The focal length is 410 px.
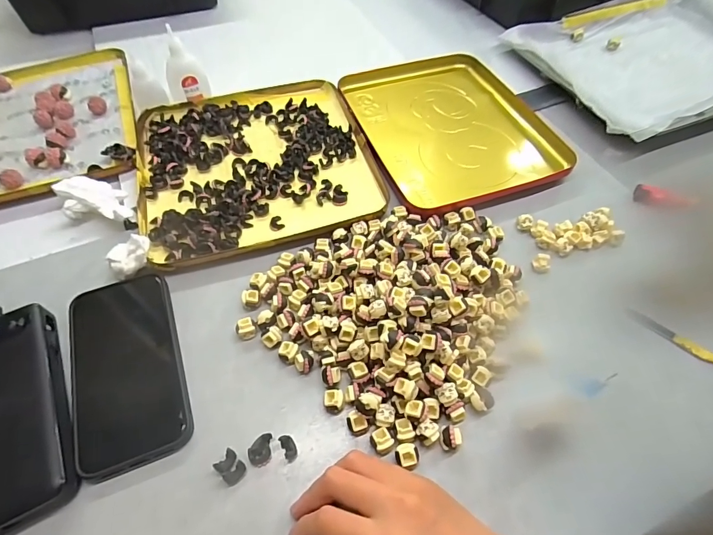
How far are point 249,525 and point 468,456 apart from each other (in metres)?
0.158

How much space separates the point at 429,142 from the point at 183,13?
0.474 metres

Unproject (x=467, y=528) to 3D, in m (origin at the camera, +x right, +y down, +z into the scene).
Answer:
(0.062, 0.148, 0.230)

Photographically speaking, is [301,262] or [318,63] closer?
[301,262]

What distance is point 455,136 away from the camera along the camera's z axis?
486 mm

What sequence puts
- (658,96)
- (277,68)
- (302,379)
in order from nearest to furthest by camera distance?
(302,379), (658,96), (277,68)

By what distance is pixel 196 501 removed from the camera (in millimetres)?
275

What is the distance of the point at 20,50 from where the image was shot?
0.602 m

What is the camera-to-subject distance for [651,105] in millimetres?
488

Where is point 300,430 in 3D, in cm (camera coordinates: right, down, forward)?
(-4.1, 12.0, 30.0)

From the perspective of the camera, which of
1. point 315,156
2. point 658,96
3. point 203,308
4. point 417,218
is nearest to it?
point 203,308

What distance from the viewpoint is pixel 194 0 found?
25.09 inches

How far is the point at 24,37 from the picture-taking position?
61.4cm

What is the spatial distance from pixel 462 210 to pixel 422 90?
0.220 metres

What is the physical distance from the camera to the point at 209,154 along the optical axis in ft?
1.483

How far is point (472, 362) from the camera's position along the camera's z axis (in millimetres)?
320

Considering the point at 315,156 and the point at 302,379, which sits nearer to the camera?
the point at 302,379

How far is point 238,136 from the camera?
47.3 cm

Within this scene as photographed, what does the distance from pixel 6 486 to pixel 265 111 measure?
0.427 m

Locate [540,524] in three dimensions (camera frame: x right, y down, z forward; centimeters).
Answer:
(12.4, 17.3, 27.6)

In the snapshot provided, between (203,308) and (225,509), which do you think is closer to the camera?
(225,509)

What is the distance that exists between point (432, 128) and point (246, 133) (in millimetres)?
223

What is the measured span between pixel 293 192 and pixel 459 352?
8.94 inches
